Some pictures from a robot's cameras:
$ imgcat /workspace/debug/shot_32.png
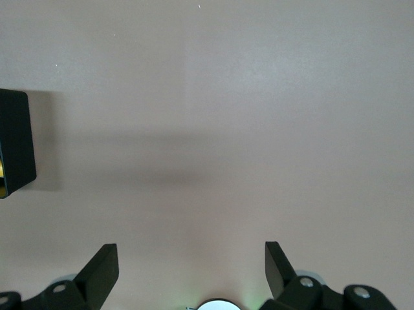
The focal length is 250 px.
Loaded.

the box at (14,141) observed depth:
55.6 centimeters
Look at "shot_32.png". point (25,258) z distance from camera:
70.6 centimeters
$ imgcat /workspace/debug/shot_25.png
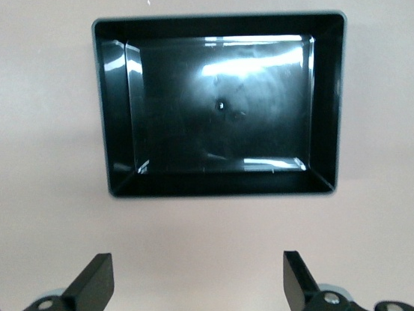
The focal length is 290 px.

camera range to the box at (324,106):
42.9 centimeters
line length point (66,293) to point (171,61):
40.6 centimeters
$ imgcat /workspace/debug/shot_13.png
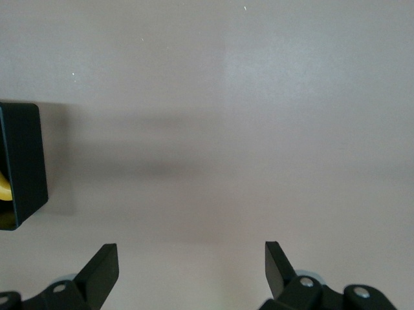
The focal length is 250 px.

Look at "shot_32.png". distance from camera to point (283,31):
52.7 centimeters
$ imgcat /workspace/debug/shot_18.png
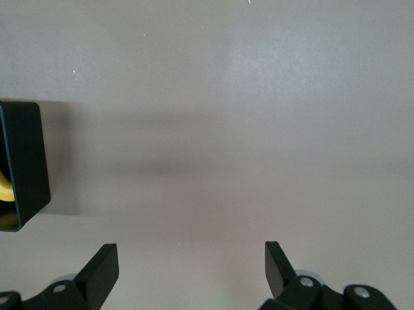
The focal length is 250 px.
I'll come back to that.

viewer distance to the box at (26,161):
46.2 centimeters
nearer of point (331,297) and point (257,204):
Point (331,297)
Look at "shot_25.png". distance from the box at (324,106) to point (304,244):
25.6 centimeters
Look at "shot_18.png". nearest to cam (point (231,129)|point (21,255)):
Point (231,129)
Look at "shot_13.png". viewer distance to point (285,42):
45.9 centimeters
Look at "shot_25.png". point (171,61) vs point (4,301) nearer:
Point (171,61)
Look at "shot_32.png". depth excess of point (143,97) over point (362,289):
48.3 centimeters
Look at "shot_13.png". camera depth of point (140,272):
60.4 centimeters
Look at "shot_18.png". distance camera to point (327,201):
53.0 centimeters
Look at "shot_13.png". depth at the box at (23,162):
47.1 centimeters
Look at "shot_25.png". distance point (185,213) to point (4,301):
41.2 centimeters
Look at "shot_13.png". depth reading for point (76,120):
51.6 centimeters
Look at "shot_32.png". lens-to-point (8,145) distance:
53.8 centimeters
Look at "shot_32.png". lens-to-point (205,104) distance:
57.3 centimeters
